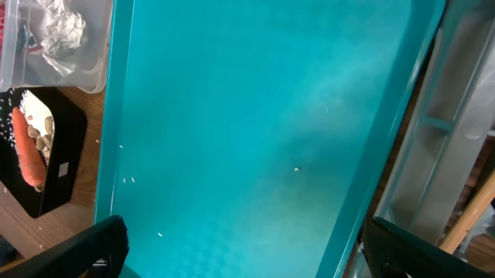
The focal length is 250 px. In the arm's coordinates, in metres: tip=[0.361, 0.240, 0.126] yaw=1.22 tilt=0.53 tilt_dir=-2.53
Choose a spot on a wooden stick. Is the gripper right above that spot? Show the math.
Wooden stick: pixel (482, 200)
Spot straight below the gripper: (313, 160)
Error right in the image ~ 0.096 m
Error up in the image ~ -0.001 m
Image right, in the arm's axes = (cos(yaw), sin(yaw)) = (cos(1.22), sin(1.22)) = (0.344, 0.939)
Image up, in the arm's axes = (-sin(yaw), cos(yaw)) = (-0.939, 0.344)
Move = error right * image right + error up * image up = 0.096 * (0.344, 0.939) + (-0.001) * (-0.939, 0.344) = (0.034, 0.090) m
New position = tip + move = (0.361, 0.240) + (0.034, 0.090) = (0.395, 0.330) m
Distance to move = sqrt(0.034**2 + 0.090**2) = 0.096 m
Lined up (within 0.02 m)? 0.096 >= 0.02, so no
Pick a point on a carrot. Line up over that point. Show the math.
Carrot: pixel (33, 171)
Spot straight below the gripper: (313, 160)
Error right in the image ~ -0.417 m
Error up in the image ~ -0.058 m
Image right, in the arm's axes = (cos(yaw), sin(yaw)) = (cos(1.22), sin(1.22)) = (0.344, 0.939)
Image up, in the arm's axes = (-sin(yaw), cos(yaw)) = (-0.939, 0.344)
Move = error right * image right + error up * image up = -0.417 * (0.344, 0.939) + (-0.058) * (-0.939, 0.344) = (-0.089, -0.412) m
New position = tip + move = (0.361, 0.240) + (-0.089, -0.412) = (0.272, -0.172) m
Distance to move = sqrt((-0.089)**2 + (-0.412)**2) = 0.422 m
Lined up already (within 0.02 m)? 0.422 >= 0.02, so no
